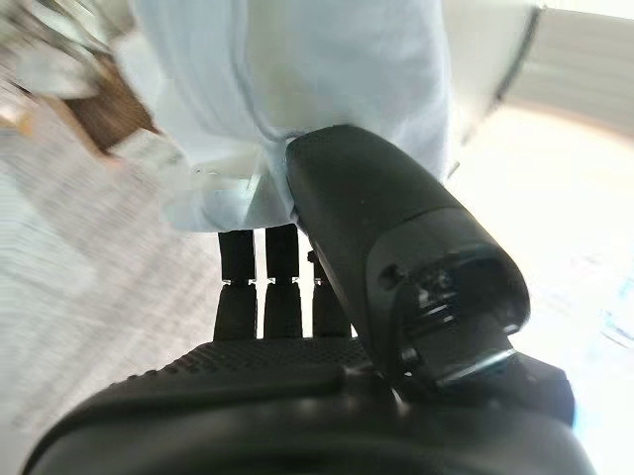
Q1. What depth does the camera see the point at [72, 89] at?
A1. It's 47.0 cm away.

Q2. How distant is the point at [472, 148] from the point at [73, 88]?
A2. Close to 294.5 cm.

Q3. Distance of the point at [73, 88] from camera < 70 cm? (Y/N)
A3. Y

